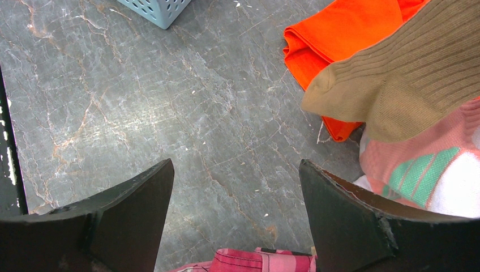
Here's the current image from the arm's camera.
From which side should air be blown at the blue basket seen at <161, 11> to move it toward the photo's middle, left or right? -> Left.
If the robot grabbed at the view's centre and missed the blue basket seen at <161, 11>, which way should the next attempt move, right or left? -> Left.
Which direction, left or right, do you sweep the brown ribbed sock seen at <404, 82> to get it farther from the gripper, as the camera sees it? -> Right.
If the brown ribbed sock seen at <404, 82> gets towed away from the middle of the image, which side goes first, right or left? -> Right.
